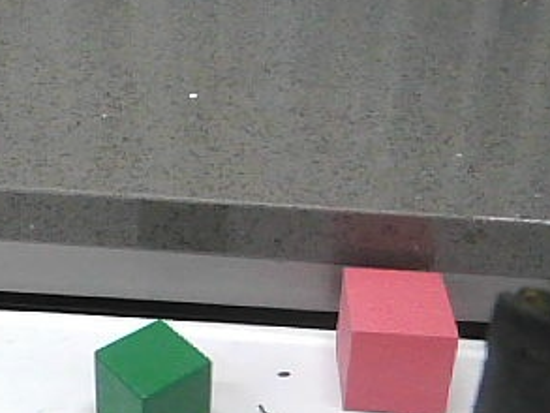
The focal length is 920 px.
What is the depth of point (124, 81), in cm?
73.5
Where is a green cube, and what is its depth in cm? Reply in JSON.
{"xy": [152, 374], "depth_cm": 50.3}
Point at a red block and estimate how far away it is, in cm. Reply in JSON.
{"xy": [398, 335], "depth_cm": 51.9}
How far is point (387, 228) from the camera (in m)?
0.573
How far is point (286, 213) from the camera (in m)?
0.576
